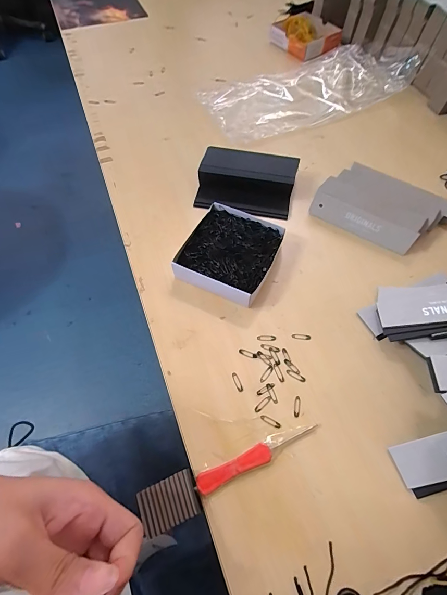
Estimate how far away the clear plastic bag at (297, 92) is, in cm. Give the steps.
Edges: (216, 121), (422, 56)
Physical size ≈ 37.5 cm
Apparent size = √((422 − 216)² + (121 − 56)²) = 216 px
Focal length ≈ 310 px
Depth = focal length × physical size ÷ apparent size = 310 × 37.5 ÷ 216 = 53.8 cm
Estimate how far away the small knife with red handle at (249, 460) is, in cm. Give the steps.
Edges: (196, 488), (316, 424)
Physical size ≈ 11.6 cm
Apparent size = √((316 − 196)² + (488 − 424)²) = 136 px
Depth = focal length × physical size ÷ apparent size = 310 × 11.6 ÷ 136 = 26.4 cm
